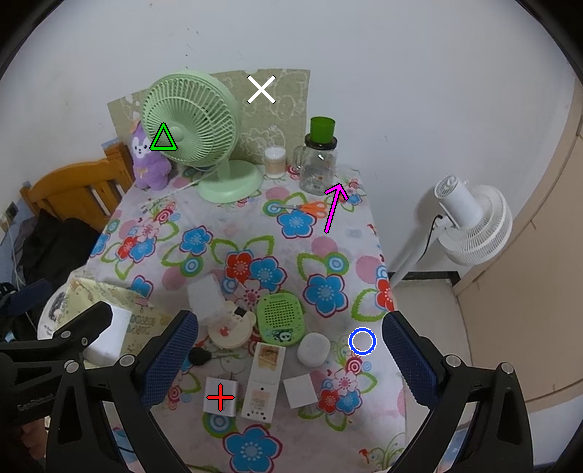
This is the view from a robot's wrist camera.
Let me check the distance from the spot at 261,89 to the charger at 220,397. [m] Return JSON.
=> {"result_m": 0.631}
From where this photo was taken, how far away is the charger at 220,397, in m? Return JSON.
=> {"result_m": 0.253}
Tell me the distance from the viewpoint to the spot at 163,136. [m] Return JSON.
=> {"result_m": 0.334}
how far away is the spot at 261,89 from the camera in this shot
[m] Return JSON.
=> {"result_m": 0.447}
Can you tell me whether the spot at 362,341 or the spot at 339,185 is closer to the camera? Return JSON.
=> {"result": "spot at 362,341"}
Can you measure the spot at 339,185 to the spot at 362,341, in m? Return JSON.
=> {"result_m": 0.396}
